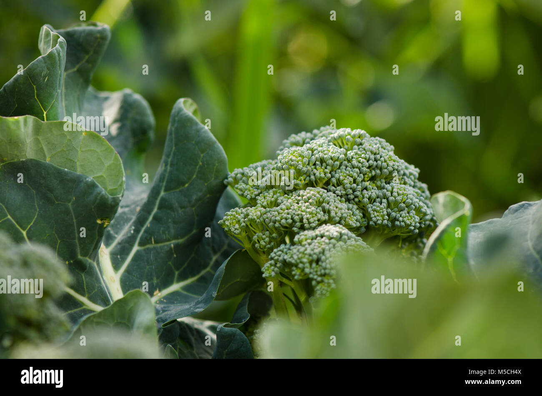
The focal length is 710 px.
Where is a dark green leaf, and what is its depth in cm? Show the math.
Pixel: (173, 224)
Edges: (159, 322), (191, 102)
Size in pixels = sqrt((191 - 159)**2 + (322 - 102)**2) = 222 px
True size ~ 12.1 cm
Depth = focal length * true size / size in pixels = 710 * 12.1 / 222 = 38.7 cm
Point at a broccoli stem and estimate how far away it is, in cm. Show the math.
Pixel: (278, 299)
Edges: (273, 278), (284, 318)
Size in pixels = sqrt((284 - 273)**2 + (318 - 278)**2) = 41 px
True size ~ 2.1 cm
Depth = focal length * true size / size in pixels = 710 * 2.1 / 41 = 36.4 cm
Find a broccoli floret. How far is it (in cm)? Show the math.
Pixel: (327, 200)
Edges: (221, 224), (426, 185)
Size in pixels = sqrt((426 - 221)**2 + (224 - 185)**2) = 209 px
True size ~ 10.3 cm
Depth = focal length * true size / size in pixels = 710 * 10.3 / 209 = 35.0 cm
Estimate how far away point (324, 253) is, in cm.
31.7
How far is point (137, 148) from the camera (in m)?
0.44
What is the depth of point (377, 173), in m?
0.36
